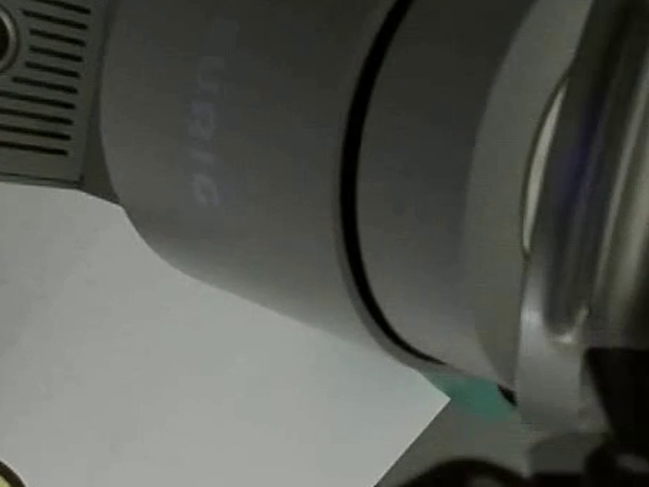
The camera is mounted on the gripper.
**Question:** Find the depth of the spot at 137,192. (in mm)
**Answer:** around 330 mm

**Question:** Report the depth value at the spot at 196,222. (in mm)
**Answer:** around 309 mm

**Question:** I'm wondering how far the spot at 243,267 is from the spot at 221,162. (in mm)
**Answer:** around 38 mm

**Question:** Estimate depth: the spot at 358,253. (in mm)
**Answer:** around 263 mm

